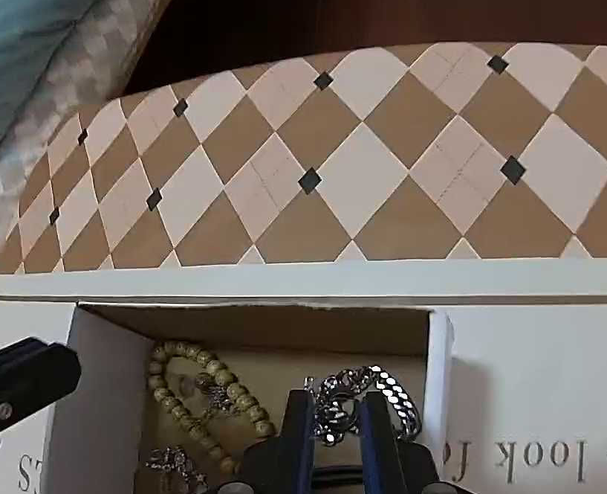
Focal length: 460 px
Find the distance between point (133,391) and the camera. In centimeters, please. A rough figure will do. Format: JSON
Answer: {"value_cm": 25}
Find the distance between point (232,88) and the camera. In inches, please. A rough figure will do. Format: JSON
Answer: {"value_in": 13}
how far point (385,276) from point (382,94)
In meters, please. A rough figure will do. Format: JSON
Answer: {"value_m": 0.13}
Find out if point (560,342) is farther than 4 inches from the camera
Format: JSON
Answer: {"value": true}
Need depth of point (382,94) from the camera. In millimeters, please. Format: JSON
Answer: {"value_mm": 288}
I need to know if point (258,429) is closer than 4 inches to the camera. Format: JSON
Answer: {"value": false}
